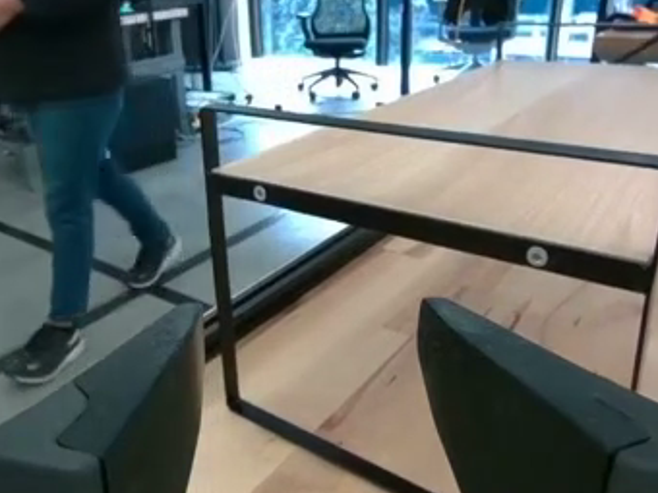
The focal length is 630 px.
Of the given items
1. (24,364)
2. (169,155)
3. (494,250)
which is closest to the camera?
(494,250)

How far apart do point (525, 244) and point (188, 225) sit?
9.113 ft

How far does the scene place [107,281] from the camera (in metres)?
2.396

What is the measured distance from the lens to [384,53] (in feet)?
16.309

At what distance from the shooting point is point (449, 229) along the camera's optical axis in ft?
0.864

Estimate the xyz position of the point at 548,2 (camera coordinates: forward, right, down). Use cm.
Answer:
(383.5, 128.9, -145.2)

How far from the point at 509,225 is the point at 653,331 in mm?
260

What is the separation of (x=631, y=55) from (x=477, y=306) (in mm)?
1666

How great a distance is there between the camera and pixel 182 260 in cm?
256.8

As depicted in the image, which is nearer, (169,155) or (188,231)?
(188,231)

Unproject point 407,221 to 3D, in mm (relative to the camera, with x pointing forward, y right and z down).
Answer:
(275, 32, -11)

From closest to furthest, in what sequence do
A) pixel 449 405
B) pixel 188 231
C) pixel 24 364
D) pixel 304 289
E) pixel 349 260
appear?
pixel 449 405, pixel 304 289, pixel 349 260, pixel 24 364, pixel 188 231

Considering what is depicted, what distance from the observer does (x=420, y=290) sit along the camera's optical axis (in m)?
0.510

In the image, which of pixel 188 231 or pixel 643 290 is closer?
pixel 643 290

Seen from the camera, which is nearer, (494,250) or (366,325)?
(494,250)

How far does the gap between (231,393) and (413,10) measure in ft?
15.573

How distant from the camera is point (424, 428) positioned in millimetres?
367

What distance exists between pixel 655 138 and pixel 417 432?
20.3cm

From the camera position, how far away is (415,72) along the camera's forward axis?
4.913 m

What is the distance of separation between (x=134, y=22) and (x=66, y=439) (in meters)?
3.750

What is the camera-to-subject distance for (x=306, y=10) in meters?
5.115

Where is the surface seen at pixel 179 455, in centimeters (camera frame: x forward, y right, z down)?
(8.5, -2.1, 2.9)

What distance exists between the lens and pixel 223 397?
38.9cm
